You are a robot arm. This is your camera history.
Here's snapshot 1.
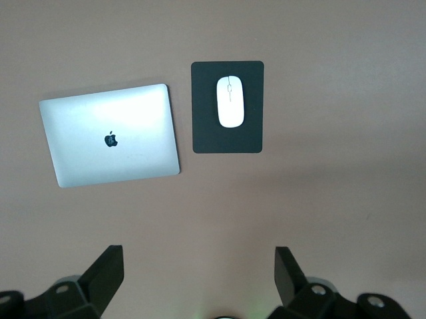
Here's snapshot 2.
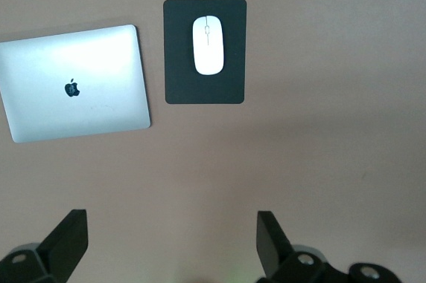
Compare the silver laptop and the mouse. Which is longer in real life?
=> the silver laptop
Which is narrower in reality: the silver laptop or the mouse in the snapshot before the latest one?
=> the mouse
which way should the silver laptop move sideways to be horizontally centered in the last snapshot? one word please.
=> right
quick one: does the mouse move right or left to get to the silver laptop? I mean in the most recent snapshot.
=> left
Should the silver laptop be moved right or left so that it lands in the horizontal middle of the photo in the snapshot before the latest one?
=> right
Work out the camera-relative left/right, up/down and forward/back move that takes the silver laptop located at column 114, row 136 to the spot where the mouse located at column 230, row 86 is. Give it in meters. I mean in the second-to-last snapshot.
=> right: 0.268 metres / up: 0.106 metres / back: 0.036 metres
